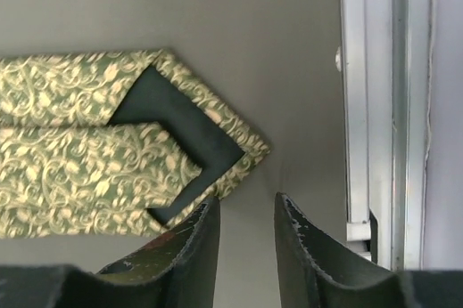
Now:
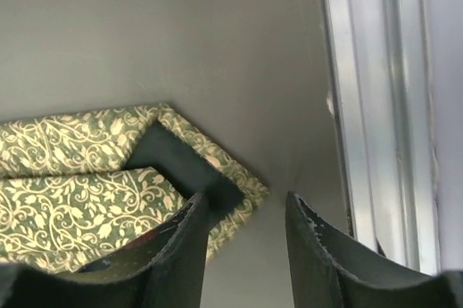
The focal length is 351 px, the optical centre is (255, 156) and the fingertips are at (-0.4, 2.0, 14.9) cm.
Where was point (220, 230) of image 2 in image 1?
[216, 189]
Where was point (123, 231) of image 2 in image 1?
[121, 190]
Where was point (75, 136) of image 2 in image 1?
[63, 81]
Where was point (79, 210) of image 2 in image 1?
[75, 165]
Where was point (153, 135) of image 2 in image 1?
[149, 84]
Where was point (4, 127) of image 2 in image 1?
out of view
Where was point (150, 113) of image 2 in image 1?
[148, 60]
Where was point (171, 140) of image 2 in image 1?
[169, 91]
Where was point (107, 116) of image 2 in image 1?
[100, 60]
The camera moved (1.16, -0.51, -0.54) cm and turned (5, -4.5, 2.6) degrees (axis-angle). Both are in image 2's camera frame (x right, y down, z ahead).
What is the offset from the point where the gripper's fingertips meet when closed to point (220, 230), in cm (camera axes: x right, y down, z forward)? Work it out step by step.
Match in image 1: (216, 189)
Lens distortion: small
Without the rotation = (216, 189) rotated by (-5, 4.5, -2.6) degrees = (246, 221)
Shift in x = 246 - 220 = 26 px
Pixels from centre = 246 - 255 = -9 px
Depth = (focal length * move right - pixels from centre * move ahead) / shift = (351 * 1.16 - (-9) * (-0.54)) / 26 = (407.16 - 4.86) / 26 = 402.3 / 26 = 15.5 cm
Right of the camera = (x - centre x) * depth / focal length = (220 - 255) * 15.5 / 351 = -1.5 cm
Down from the camera = (y - centre y) * depth / focal length = (230 - 156) * 15.5 / 351 = 3.3 cm
Offset = (right, down, depth) - fingertips = (-1.5, 3.3, 15.5) - (-0.4, 2.0, 14.9) = (-1.1, 1.3, 0.6) cm
Between the fingers? maybe
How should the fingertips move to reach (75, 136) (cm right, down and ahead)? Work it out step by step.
Match in image 1: (63, 81)
Lens distortion: small
Without the rotation = (63, 81) rotated by (-5, 4.5, -2.6) degrees = (97, 122)
Shift in x = 97 - 75 = 22 px
Pixels from centre = 97 - 255 = -158 px
Depth = (focal length * move right - pixels from centre * move ahead) / shift = (351 * 1.16 - (-158) * (-0.54)) / 22 = (407.16 - 85.32) / 22 = 321.84 / 22 = 14.6 cm
Right of the camera = (x - centre x) * depth / focal length = (75 - 255) * 14.6 / 351 = -7.5 cm
Down from the camera = (y - centre y) * depth / focal length = (136 - 156) * 14.6 / 351 = -0.8 cm
Offset = (right, down, depth) - fingertips = (-7.5, -0.8, 14.6) - (-0.4, 2.0, 14.9) = (-7.1, -2.8, -0.3) cm
Between the fingers? no
